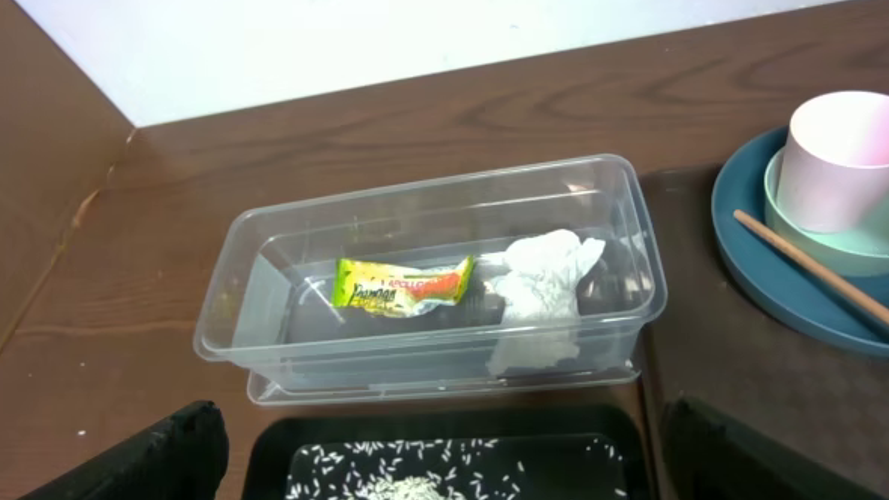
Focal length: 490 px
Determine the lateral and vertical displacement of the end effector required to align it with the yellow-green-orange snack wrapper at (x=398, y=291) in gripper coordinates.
left by 3.6 cm and down by 14.4 cm

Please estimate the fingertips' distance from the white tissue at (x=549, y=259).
around 31.3 cm

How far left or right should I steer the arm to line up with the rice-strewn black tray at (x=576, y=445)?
right by 9.6 cm

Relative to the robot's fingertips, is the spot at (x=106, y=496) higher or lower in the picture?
lower

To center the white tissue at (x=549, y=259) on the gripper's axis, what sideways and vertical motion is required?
right by 8.8 cm and down by 10.6 cm

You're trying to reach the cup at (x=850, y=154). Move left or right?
right

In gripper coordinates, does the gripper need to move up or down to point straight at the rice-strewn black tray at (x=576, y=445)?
down

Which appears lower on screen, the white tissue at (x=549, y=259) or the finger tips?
the finger tips

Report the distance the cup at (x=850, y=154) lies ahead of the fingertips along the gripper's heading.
around 26.7 cm

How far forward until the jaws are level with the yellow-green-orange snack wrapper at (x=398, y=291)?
around 29.5 cm

